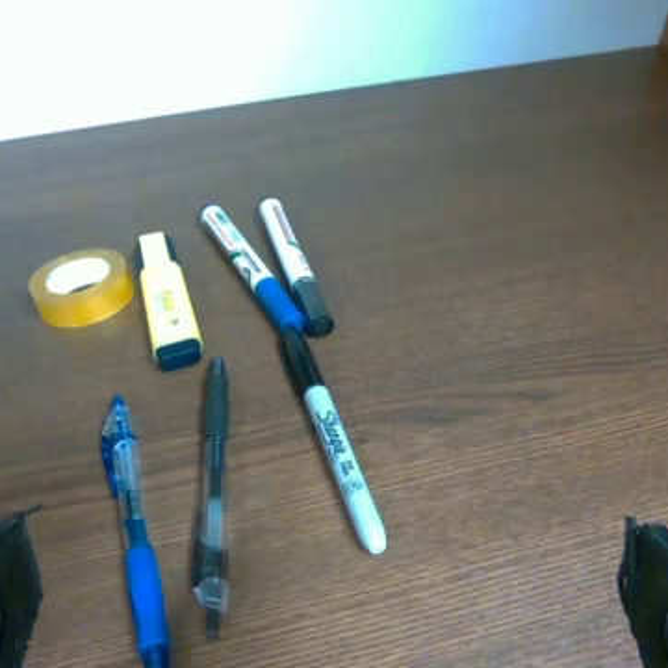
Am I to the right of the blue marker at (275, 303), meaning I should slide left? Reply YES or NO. YES
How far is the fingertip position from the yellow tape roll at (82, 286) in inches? 12.3 inches
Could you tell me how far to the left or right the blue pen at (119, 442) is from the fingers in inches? left 3.9 inches
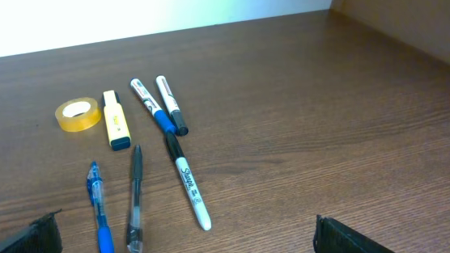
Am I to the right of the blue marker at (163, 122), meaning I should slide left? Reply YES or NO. YES
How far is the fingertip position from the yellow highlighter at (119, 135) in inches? 9.6 inches
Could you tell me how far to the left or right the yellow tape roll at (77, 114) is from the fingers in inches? left 6.1 inches
